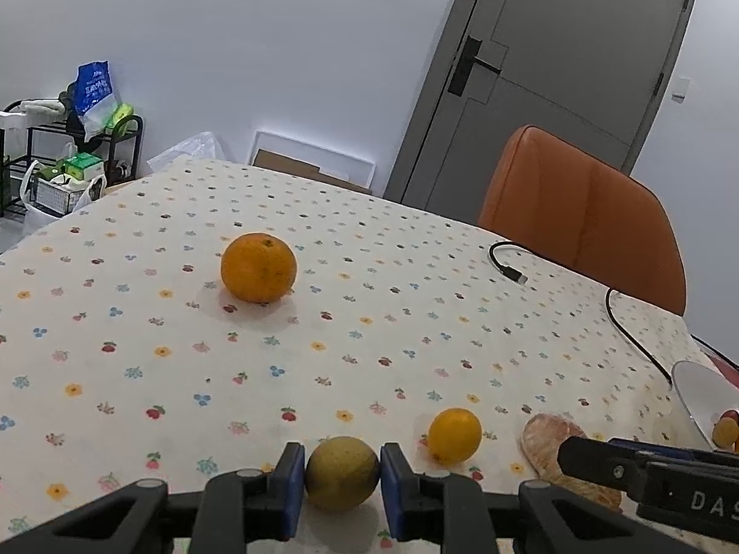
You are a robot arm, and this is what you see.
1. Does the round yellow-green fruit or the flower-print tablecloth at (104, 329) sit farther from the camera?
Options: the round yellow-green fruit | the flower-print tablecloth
the flower-print tablecloth
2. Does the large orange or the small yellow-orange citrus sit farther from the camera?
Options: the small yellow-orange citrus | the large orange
the large orange
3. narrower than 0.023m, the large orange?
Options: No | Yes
No
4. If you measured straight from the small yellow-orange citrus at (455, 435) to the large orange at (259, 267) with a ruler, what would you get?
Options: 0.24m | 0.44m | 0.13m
0.13m
